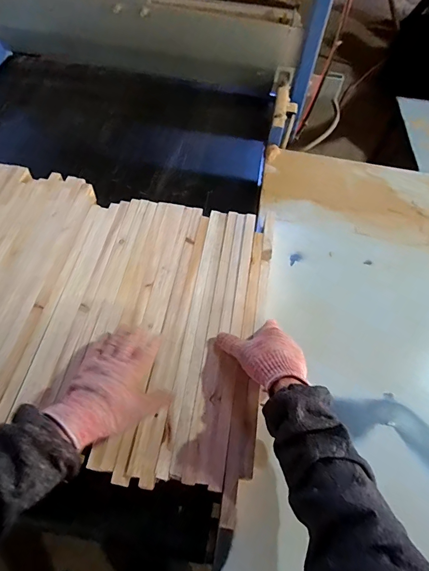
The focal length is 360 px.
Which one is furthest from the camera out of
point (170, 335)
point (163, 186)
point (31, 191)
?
point (163, 186)

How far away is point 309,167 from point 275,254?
0.952 feet

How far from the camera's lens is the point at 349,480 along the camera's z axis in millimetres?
371

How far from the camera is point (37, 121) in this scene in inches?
36.41

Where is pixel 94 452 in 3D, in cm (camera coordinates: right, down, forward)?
(-16.6, 23.2, 49.6)

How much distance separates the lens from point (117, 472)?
48.7 cm

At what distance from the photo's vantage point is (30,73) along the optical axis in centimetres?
100.6

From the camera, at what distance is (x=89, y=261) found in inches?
25.87

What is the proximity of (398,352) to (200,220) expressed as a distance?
559 millimetres

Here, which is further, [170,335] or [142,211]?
[142,211]

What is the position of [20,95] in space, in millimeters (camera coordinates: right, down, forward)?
(-518, -509, 960)

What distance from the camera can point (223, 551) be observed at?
0.478 metres

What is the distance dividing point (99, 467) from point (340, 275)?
21.95 inches

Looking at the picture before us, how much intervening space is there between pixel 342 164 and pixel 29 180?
2.330 feet

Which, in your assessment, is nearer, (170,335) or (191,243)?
(170,335)

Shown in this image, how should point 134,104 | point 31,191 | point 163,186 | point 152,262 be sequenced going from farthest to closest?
point 134,104, point 163,186, point 31,191, point 152,262

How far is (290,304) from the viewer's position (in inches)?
29.04

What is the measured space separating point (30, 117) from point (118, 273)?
583 millimetres

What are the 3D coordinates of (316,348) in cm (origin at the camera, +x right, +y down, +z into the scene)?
(21.7, 13.4, 76.4)

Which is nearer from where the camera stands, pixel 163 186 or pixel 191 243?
pixel 191 243

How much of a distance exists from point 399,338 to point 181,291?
1.779ft

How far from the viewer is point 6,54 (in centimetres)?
106.1

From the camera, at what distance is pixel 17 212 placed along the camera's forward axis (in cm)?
70.1
